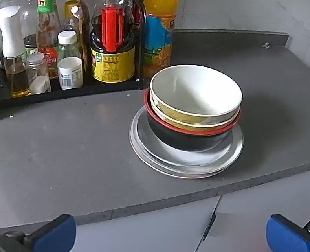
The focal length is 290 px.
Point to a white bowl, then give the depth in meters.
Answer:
(195, 89), 0.546 meters

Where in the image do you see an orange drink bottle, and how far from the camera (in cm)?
(162, 15), 61.3 cm

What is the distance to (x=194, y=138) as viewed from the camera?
0.459m

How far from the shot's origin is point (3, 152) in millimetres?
512

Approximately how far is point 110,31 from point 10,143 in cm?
30.3

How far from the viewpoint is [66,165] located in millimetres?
507

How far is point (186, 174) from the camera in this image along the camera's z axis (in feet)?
1.559

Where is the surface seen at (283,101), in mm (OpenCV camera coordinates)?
(337, -69, 711)

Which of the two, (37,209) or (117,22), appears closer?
(37,209)

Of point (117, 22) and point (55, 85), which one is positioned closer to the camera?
point (117, 22)

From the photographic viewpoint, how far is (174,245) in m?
0.643

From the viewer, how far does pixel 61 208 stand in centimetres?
44.0

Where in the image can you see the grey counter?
[65, 156]

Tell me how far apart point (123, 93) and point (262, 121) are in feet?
1.074

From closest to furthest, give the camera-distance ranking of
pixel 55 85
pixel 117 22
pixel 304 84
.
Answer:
pixel 117 22
pixel 55 85
pixel 304 84

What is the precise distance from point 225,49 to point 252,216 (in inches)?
20.60

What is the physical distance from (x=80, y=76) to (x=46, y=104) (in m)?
0.100

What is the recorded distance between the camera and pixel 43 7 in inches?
21.57

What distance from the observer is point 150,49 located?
2.193 ft

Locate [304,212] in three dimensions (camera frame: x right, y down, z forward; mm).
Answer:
(473, 269, 806)
